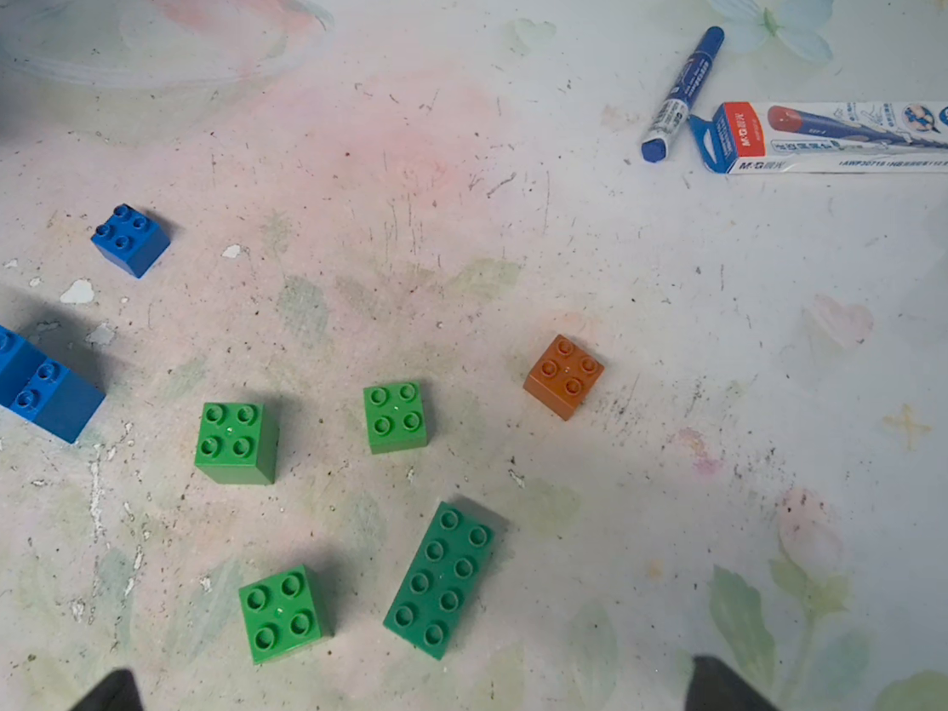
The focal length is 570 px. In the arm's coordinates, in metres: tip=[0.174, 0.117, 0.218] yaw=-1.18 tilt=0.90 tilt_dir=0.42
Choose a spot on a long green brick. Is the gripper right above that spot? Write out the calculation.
Long green brick: pixel (434, 593)
Spot straight below the gripper: (418, 658)
Error right in the image ≈ 0.009 m
Error up in the image ≈ 0.027 m
Image right, in the arm's axes = (cos(yaw), sin(yaw)) = (cos(-1.18), sin(-1.18)) = (0.381, -0.925)
Image up, in the arm's axes = (-sin(yaw), cos(yaw)) = (0.925, 0.381)
Move = error right · image right + error up · image up = 0.009 · (0.381, -0.925) + 0.027 · (0.925, 0.381) = (0.028, 0.002) m
New position = tip + move = (0.174, 0.117) + (0.028, 0.002) = (0.202, 0.119) m
Length of the move = √(0.028² + 0.002²) = 0.028 m
Lined up (within 0.02 m)? 0.028 ≥ 0.02, so no
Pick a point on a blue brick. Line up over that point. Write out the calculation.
Blue brick: pixel (128, 236)
Spot straight below the gripper: (418, 658)
Error right in the image ≈ -0.181 m
Error up in the image ≈ 0.220 m
Image right, in the arm's axes = (cos(yaw), sin(yaw)) = (cos(-1.18), sin(-1.18)) = (0.381, -0.925)
Image up, in the arm's axes = (-sin(yaw), cos(yaw)) = (0.925, 0.381)
Move = error right · image right + error up · image up = -0.181 · (0.381, -0.925) + 0.220 · (0.925, 0.381) = (0.135, 0.251) m
New position = tip + move = (0.174, 0.117) + (0.135, 0.251) = (0.309, 0.368) m
Length of the move = √(0.135² + 0.251²) = 0.285 m
Lined up already (within 0.02 m)? 0.285 ≥ 0.02, so no
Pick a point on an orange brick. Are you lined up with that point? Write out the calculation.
Orange brick: pixel (565, 374)
Spot straight below the gripper: (418, 658)
Error right in the image ≈ 0.083 m
Error up in the image ≈ 0.133 m
Image right, in the arm's axes = (cos(yaw), sin(yaw)) = (cos(-1.18), sin(-1.18)) = (0.381, -0.925)
Image up, in the arm's axes = (-sin(yaw), cos(yaw)) = (0.925, 0.381)
Move = error right · image right + error up · image up = 0.083 · (0.381, -0.925) + 0.133 · (0.925, 0.381) = (0.155, -0.026) m
New position = tip + move = (0.174, 0.117) + (0.155, -0.026) = (0.329, 0.091) m
Length of the move = √(0.155² + (-0.026)²) = 0.157 m
Lined up (within 0.02 m)? 0.157 ≥ 0.02, so no
